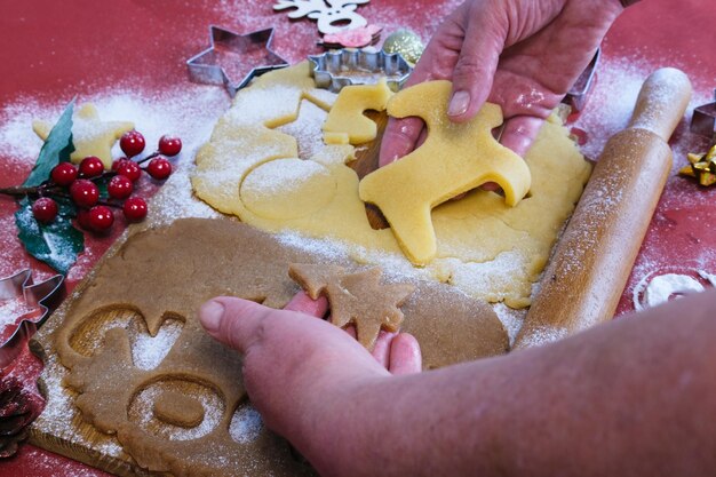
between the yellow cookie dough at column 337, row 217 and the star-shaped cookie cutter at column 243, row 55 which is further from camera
the star-shaped cookie cutter

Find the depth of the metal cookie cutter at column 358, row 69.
about 35.3 in

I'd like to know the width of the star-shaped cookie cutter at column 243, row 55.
about 2.9 in

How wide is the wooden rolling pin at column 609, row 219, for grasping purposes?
about 1.9 in

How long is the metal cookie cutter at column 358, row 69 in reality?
about 3.3 in

